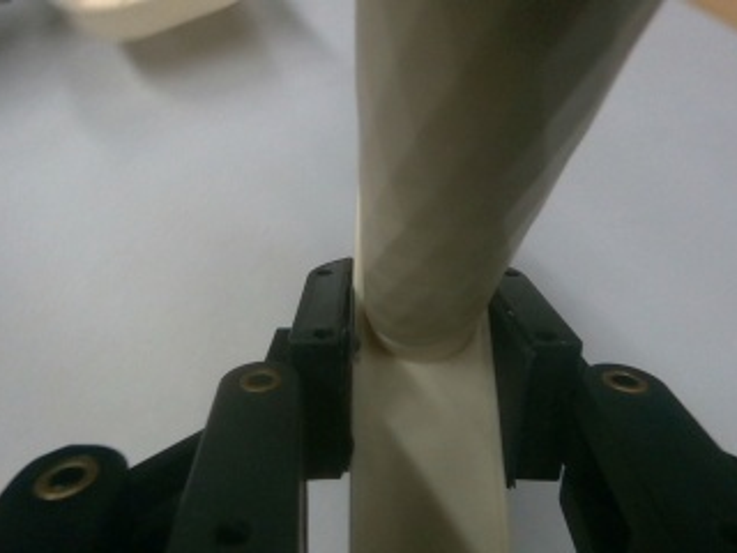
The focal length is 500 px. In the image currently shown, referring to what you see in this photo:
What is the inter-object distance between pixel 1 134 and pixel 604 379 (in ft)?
1.010

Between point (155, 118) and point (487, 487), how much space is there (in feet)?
0.838

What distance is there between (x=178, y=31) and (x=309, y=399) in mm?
288

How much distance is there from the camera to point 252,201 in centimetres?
23.8

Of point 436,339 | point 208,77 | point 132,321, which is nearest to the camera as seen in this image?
point 436,339

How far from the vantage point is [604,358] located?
0.202m

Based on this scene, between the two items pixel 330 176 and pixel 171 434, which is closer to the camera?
pixel 171 434

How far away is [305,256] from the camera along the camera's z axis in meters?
0.224

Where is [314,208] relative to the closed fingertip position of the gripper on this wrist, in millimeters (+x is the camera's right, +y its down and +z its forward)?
(-33, -38, 123)

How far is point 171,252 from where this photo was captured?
0.226 metres

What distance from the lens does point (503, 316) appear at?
86mm

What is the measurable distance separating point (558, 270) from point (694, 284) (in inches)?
2.29

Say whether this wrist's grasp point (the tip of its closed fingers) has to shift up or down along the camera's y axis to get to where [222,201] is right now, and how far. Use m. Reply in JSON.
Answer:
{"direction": "up", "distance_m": 0.042}

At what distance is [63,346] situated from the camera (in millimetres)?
207

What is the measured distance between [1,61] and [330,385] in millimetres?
324

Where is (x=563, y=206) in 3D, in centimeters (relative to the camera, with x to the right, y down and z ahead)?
(9.1, -3.3, 23.6)

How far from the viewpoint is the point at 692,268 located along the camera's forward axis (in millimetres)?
221

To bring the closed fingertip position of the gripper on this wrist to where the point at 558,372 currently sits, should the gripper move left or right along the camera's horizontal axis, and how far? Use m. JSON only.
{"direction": "right", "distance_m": 0.021}

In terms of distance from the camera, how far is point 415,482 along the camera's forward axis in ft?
0.255

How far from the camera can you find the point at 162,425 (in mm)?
192

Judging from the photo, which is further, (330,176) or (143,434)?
(330,176)

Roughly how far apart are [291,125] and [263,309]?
103mm

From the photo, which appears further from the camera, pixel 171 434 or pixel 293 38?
pixel 293 38

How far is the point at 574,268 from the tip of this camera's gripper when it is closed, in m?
0.137

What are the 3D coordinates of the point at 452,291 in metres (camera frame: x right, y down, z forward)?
(0.011, 0.002, 0.068)

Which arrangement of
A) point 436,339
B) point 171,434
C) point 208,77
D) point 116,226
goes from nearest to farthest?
1. point 436,339
2. point 171,434
3. point 116,226
4. point 208,77

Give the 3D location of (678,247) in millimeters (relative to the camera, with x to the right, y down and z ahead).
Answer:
(139, -13, 225)
